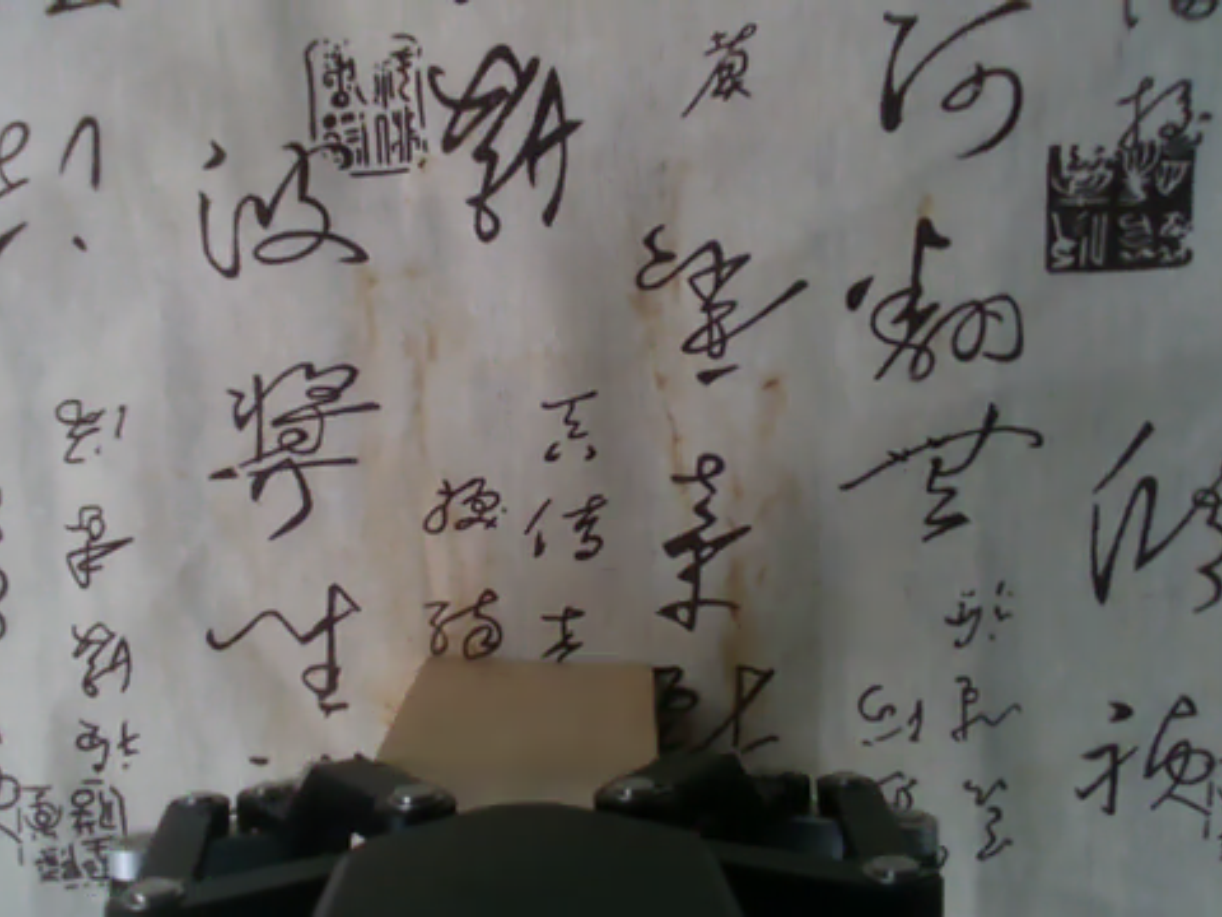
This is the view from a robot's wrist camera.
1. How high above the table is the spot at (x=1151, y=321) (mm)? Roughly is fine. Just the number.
0
